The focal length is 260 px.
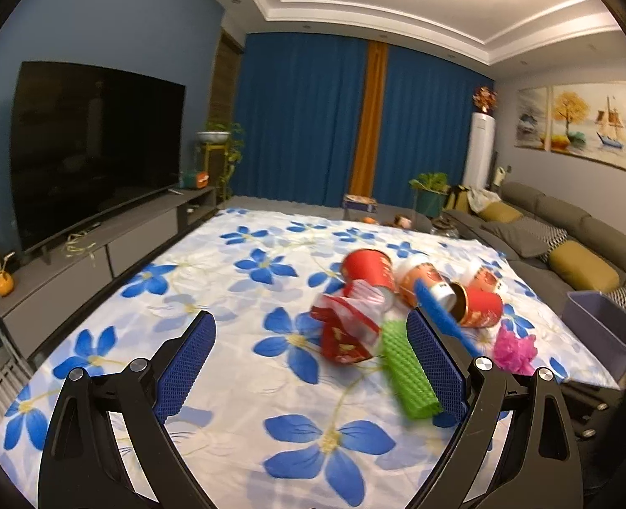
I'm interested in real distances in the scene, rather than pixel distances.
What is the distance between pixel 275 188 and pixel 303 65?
1765 millimetres

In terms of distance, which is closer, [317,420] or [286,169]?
[317,420]

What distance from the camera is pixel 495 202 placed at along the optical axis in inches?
85.85

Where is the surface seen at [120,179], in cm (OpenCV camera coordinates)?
(-116.3, -43.7, 114.9)

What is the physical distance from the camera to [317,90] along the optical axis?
2791 mm

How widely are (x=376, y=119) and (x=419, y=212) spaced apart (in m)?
2.113

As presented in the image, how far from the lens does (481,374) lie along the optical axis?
61mm

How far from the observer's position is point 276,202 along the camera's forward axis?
10.834 ft

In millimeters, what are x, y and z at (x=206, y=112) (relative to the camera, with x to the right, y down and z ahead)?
(-1127, -1481, 2191)

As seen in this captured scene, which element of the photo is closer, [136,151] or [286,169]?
[136,151]

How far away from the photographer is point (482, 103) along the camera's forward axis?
2.384 metres

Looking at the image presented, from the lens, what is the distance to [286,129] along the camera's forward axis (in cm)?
302.7

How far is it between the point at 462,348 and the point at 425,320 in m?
0.022

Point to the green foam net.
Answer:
[408,377]

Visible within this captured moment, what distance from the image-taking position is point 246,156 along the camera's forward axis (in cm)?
319.0

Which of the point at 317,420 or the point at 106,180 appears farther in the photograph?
the point at 106,180

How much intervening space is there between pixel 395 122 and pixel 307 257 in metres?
3.154

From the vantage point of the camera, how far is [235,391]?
0.194 m
